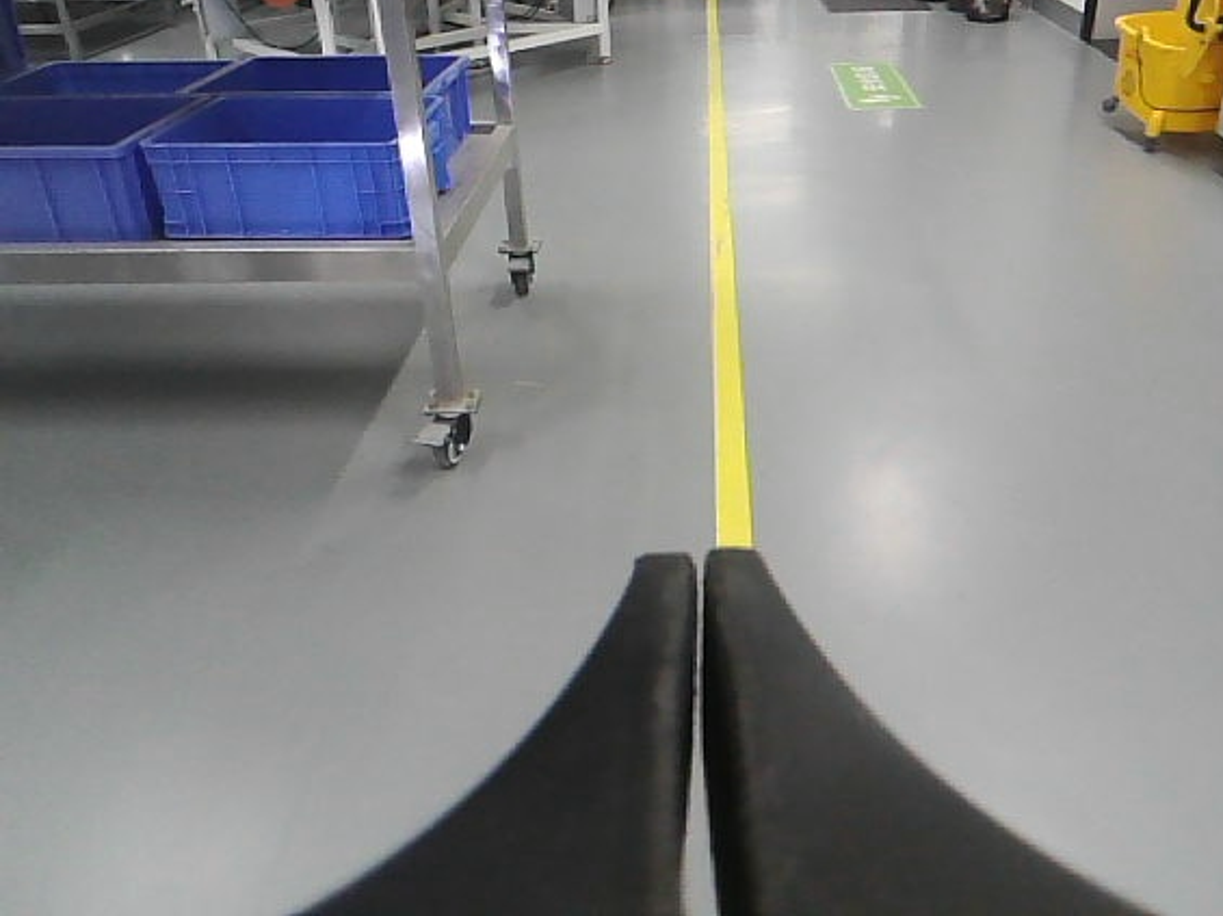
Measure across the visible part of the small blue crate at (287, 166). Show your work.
Physical span ≈ 39.9 cm
Edges: (152, 166), (401, 166)
Span in pixels = 401 - 152 = 249 px
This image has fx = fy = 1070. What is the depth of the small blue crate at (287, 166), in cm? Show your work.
Distance = focal length · physical span / span in pixels = 1070 · 39.9 / 249 = 171.5 cm
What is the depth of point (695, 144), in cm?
360.0
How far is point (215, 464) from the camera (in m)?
1.823
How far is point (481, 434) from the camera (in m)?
1.960
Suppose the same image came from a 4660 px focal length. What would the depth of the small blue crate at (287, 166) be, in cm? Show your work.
Distance = focal length · physical span / span in pixels = 4660 · 39.9 / 249 = 746.7 cm
